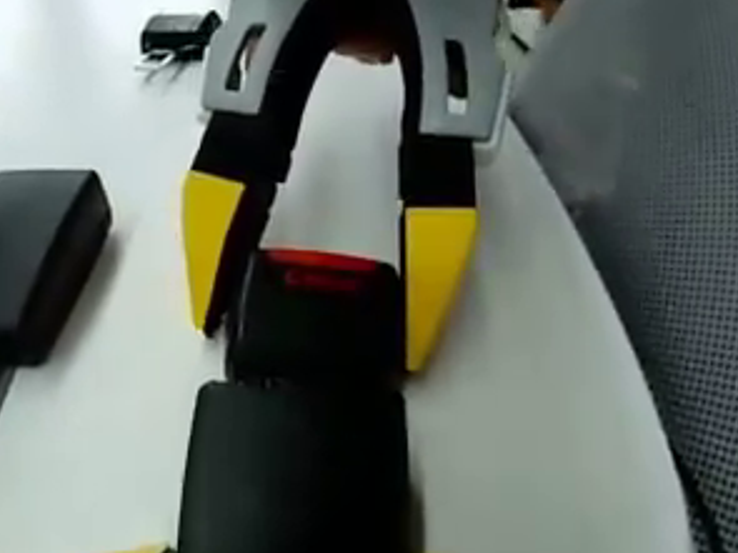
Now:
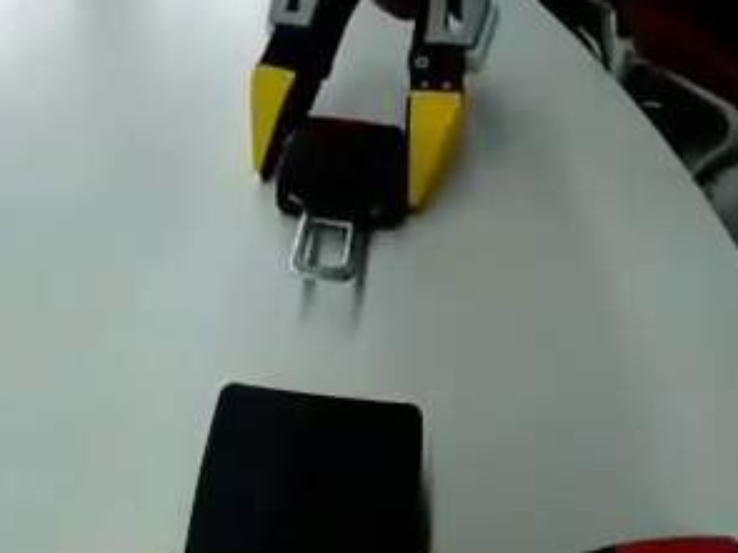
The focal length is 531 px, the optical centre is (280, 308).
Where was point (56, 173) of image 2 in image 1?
out of view
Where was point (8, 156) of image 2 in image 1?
out of view
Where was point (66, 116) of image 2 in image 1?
out of view
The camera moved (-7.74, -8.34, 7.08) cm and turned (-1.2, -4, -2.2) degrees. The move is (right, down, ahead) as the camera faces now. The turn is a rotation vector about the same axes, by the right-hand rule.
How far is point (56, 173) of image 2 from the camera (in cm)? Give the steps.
Match in image 1: out of view, so can't triangulate
Depth: about 23.9 cm
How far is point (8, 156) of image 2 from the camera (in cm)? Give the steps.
Match in image 1: out of view, so can't triangulate
Depth: about 25.3 cm
